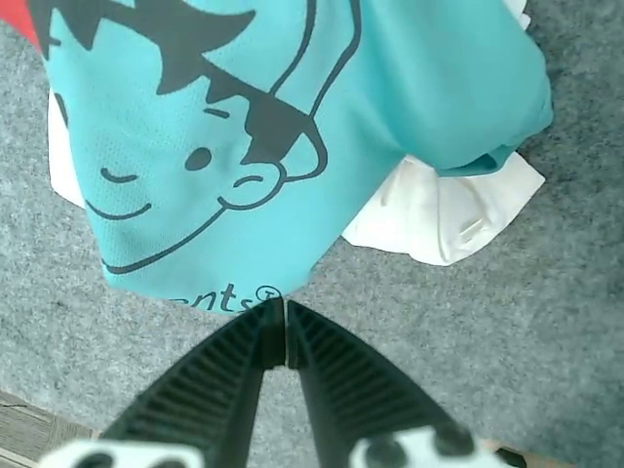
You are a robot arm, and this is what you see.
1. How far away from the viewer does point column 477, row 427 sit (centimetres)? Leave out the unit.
25.3
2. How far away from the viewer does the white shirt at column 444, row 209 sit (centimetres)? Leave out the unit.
21.8
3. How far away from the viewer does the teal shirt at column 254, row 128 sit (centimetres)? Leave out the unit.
14.6
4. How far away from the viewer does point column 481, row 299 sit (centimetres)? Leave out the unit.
24.3
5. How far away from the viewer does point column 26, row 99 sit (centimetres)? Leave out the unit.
26.5
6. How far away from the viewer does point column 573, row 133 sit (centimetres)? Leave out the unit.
22.2
